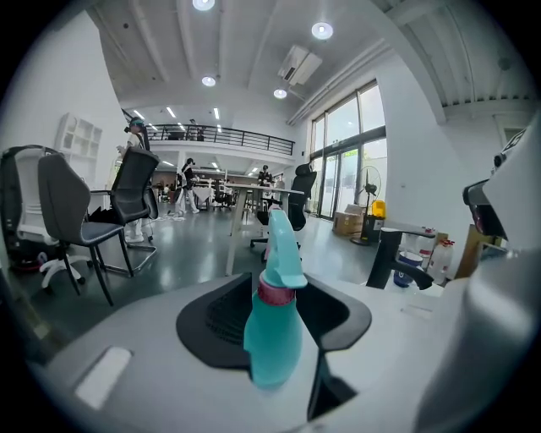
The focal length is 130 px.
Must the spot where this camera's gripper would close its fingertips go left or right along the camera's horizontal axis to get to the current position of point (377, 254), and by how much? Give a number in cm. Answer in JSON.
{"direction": "right", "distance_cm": 19.3}

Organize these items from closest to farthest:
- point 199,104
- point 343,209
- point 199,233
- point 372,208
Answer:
point 199,233
point 372,208
point 343,209
point 199,104

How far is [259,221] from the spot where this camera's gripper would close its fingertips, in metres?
1.110

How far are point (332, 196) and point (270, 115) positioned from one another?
4.954 m

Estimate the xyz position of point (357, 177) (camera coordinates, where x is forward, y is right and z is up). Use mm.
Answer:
(3106, 2383, 1042)

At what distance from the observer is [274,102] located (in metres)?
5.084

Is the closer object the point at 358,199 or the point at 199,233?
the point at 199,233

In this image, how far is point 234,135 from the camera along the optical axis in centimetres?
524.9

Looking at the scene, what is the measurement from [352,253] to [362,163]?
2.694m

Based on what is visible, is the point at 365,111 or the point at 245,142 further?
the point at 245,142

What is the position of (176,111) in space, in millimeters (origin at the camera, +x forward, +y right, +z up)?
(4614, -4999, 5389)

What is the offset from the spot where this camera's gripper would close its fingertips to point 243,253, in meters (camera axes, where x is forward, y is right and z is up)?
(1.300, -0.333, -0.390)

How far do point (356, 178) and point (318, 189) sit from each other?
1.747 m

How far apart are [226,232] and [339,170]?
3.874 m

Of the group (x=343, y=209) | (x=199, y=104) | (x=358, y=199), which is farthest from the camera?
(x=199, y=104)

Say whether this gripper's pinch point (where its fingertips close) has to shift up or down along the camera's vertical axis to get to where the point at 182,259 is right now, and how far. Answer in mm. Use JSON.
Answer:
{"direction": "down", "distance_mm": 381}

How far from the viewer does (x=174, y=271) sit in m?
0.860

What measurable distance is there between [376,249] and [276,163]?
5.511 metres

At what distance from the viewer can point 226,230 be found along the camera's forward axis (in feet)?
7.048

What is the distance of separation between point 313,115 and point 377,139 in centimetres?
329.5

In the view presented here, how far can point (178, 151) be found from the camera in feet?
14.271

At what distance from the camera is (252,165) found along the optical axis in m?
6.670

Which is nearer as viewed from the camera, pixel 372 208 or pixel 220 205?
pixel 372 208

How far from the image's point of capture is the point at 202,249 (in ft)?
4.420

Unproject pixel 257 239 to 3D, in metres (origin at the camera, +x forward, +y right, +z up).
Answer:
(1.569, -0.186, -0.315)

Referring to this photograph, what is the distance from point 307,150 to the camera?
5155 millimetres

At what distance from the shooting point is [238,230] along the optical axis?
36.47 inches
